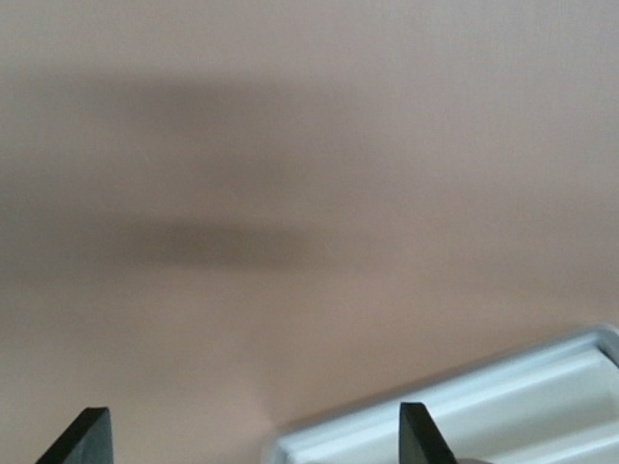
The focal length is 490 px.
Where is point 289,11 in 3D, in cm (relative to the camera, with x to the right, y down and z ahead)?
(-1.2, -13.0, 28.7)

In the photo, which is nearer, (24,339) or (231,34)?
(231,34)

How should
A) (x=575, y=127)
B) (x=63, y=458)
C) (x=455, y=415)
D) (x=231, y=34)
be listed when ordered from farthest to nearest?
(x=455, y=415), (x=575, y=127), (x=231, y=34), (x=63, y=458)

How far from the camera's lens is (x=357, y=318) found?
373 millimetres

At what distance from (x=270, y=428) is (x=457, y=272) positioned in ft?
0.676

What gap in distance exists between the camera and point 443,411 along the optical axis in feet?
1.209

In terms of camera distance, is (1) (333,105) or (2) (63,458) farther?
(1) (333,105)

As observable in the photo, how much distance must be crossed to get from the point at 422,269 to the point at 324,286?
7.2 cm

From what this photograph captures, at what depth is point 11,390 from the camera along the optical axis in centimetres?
40.5

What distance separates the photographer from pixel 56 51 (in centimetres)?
29.6

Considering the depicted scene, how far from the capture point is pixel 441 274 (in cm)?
35.7

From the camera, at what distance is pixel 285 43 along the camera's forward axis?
0.295 meters

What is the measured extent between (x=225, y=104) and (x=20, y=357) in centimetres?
27.3

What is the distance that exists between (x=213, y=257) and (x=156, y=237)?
4.3 centimetres

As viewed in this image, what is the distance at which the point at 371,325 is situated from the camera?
375mm

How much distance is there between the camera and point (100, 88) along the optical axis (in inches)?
12.01

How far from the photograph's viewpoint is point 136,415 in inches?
16.31

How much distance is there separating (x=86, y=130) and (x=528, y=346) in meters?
0.357

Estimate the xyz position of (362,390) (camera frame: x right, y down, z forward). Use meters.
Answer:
(0.043, 0.129, 0.400)

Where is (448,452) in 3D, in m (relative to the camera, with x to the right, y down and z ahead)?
(0.034, 0.054, 0.121)

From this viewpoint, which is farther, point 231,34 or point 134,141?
point 134,141

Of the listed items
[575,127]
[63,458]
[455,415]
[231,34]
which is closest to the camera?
[63,458]

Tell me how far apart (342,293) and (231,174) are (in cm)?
11.9
